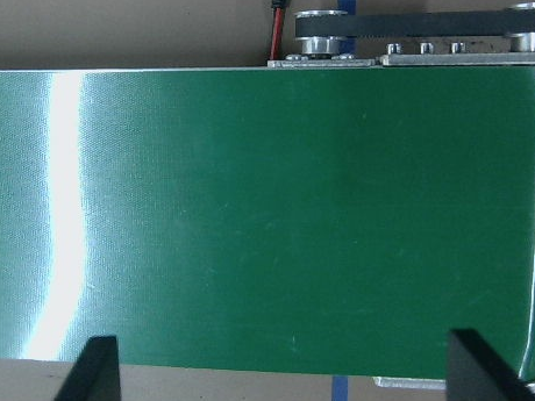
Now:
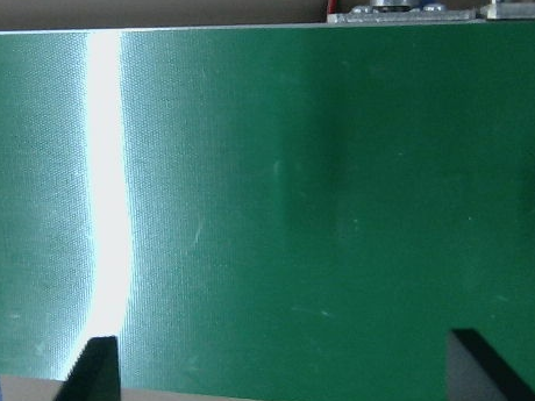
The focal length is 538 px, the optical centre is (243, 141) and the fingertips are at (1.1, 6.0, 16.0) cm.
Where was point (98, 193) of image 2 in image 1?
[58, 200]
